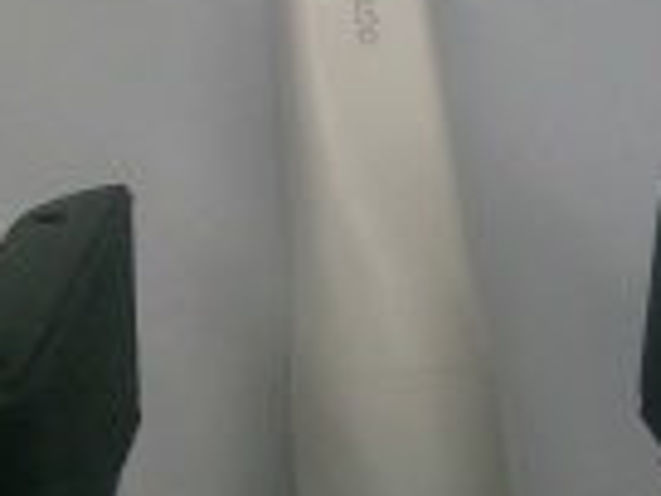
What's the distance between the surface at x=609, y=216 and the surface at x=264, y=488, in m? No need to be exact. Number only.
0.06
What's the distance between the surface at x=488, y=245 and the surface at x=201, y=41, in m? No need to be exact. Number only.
0.05
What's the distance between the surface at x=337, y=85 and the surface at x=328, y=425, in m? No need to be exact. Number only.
0.04
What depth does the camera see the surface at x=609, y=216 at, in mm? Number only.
155
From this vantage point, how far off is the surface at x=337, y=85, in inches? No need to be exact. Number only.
5
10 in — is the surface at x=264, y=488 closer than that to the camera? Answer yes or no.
Yes
